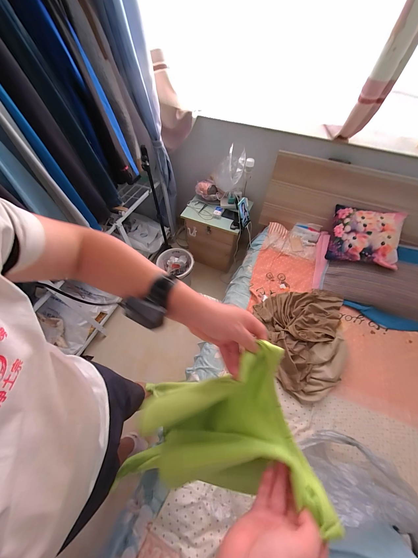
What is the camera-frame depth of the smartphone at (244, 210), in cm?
133.8
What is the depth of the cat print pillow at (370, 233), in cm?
117.0
